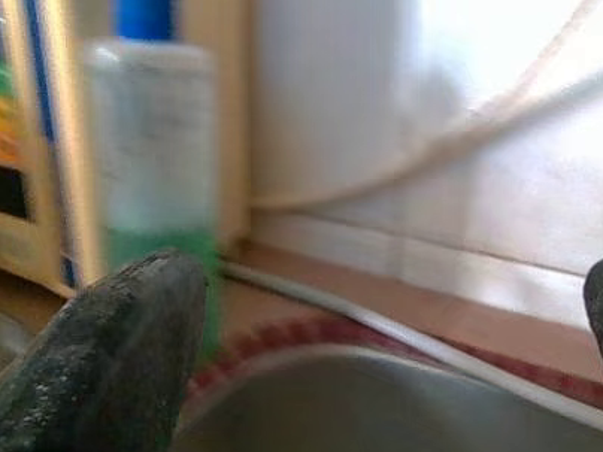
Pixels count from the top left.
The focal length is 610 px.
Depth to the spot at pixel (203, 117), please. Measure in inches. 11.8 in
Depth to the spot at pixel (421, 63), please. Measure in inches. 15.6 in
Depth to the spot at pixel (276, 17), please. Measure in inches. 17.6 in
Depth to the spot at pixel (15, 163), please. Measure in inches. 13.8 in
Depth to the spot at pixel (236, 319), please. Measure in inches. 15.4 in
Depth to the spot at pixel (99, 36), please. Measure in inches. 12.3 in
